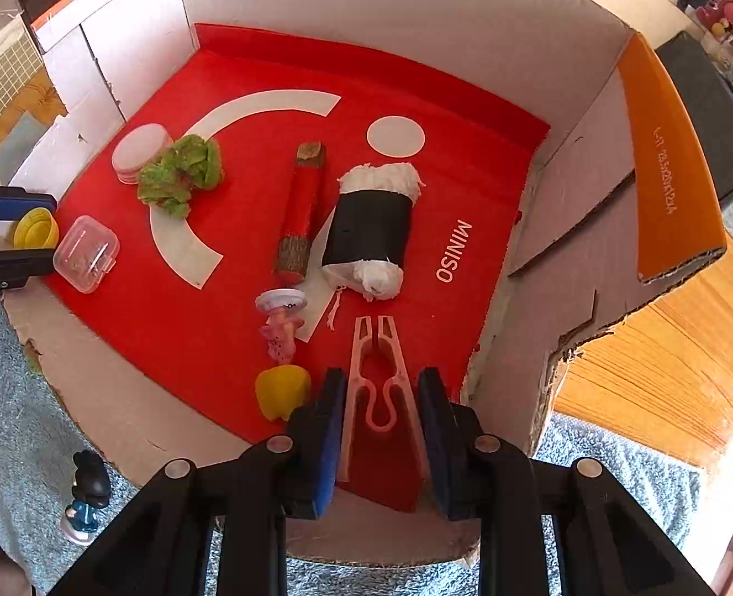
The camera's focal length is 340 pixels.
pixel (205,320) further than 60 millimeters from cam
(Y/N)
Y
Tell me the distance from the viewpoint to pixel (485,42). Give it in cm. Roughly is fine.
about 14 centimeters
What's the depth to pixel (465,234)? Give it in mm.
about 158 millimeters
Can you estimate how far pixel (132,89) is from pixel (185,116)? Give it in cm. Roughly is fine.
about 6 centimeters
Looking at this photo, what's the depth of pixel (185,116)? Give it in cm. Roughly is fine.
about 18 centimeters
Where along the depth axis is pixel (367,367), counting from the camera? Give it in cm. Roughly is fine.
about 13 centimeters
